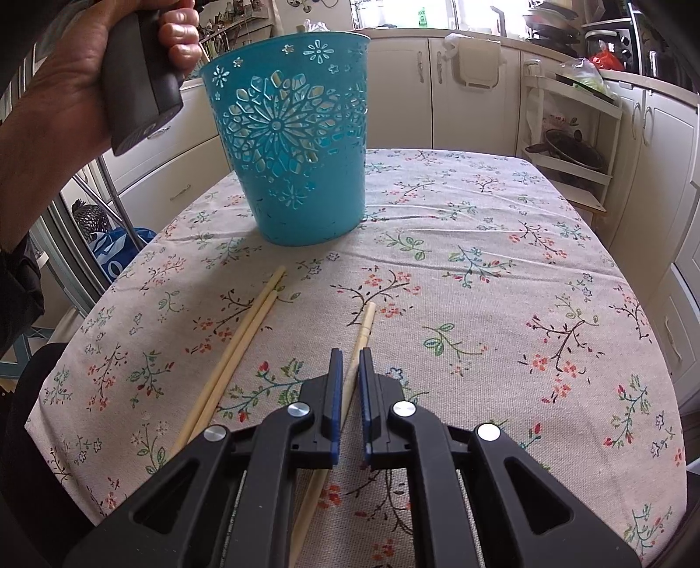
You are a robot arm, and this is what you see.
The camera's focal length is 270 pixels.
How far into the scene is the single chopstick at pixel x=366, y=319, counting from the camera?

Roughly 15.1 cm.

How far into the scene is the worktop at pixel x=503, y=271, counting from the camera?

Roughly 16.6 cm.

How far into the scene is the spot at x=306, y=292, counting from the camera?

Roughly 17.3 cm.

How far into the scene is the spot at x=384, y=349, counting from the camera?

Roughly 13.6 cm.

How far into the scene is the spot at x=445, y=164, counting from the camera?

Roughly 32.0 cm.

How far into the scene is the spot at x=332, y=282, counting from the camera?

Roughly 17.7 cm.

